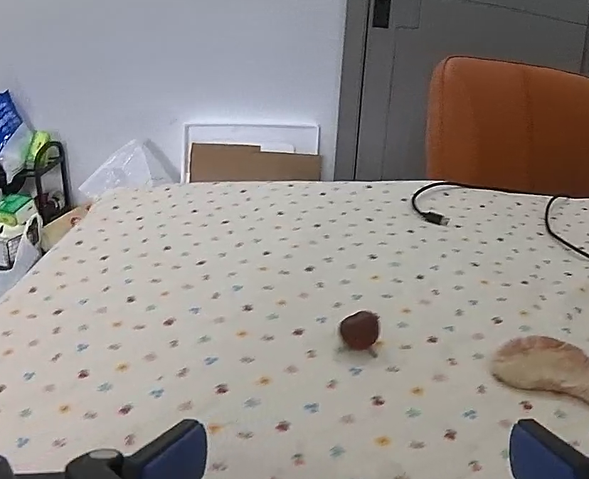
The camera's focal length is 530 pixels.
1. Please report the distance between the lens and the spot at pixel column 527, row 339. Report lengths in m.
About 0.302 meters
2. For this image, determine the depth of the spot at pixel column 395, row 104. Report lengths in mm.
About 1706 millimeters
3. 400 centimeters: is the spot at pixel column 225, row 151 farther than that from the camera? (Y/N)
N
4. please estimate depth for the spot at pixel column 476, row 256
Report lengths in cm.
About 44.6 centimeters
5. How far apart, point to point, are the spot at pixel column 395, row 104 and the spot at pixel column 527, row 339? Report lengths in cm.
About 150.7 centimeters
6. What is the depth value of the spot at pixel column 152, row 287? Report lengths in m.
About 0.391 meters
